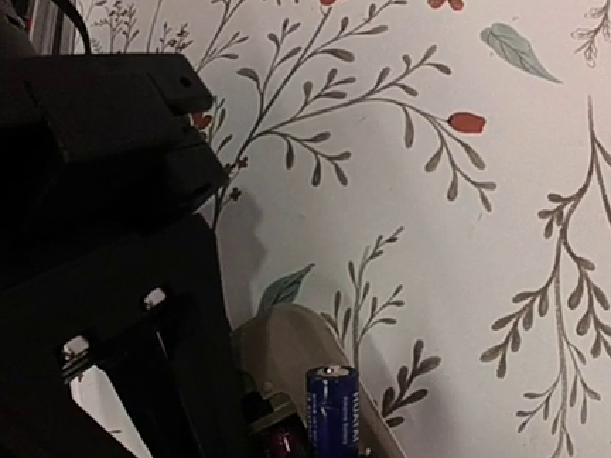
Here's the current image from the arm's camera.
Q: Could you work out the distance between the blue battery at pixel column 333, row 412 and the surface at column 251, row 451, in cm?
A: ~2.8 centimetres.
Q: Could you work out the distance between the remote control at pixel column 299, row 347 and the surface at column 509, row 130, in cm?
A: ~8.6 centimetres.
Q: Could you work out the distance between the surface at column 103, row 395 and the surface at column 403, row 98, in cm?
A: ~14.0 centimetres.
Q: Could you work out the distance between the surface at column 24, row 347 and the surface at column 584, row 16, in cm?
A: ~17.9 centimetres.
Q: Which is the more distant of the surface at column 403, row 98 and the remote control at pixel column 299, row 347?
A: The surface at column 403, row 98.
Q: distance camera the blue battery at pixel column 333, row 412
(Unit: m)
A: ~0.086 metres.
